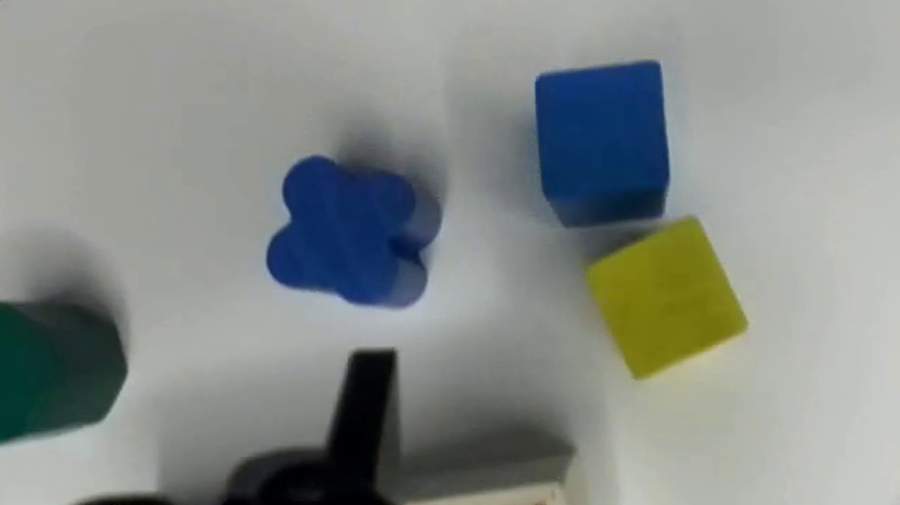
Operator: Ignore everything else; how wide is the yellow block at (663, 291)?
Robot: 29 millimeters
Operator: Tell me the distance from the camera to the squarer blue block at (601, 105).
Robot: 239 millimeters
